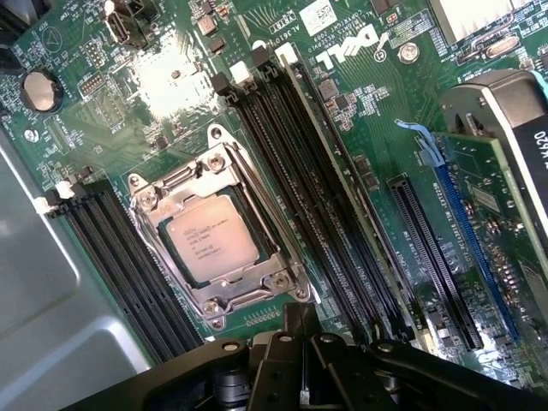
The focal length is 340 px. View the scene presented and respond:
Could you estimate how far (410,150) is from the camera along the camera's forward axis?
0.151 meters

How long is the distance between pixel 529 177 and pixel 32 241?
229 mm

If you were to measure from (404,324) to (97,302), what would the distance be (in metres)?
0.181

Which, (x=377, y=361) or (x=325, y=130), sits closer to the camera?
(x=377, y=361)

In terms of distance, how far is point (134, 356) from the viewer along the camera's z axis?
22.0 cm

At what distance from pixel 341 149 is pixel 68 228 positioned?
0.564 feet

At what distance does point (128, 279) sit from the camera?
0.667 ft

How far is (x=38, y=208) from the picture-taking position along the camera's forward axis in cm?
18.5

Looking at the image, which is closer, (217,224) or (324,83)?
(324,83)

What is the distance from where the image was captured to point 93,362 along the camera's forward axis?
0.196 metres

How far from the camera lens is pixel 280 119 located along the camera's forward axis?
0.157 metres

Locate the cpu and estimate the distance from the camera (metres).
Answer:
(208, 237), 0.177 metres

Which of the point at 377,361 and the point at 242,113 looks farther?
the point at 242,113

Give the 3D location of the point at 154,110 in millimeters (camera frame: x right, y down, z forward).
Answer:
(-62, -51, 174)

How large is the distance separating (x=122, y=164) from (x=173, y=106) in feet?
0.152

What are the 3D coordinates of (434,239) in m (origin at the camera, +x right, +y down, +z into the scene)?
(0.074, 0.014, 0.154)

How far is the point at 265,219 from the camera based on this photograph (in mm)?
171

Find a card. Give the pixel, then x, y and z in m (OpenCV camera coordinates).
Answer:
[505,129], at (0.055, -0.019, 0.080)

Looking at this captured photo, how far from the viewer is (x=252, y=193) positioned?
169 mm
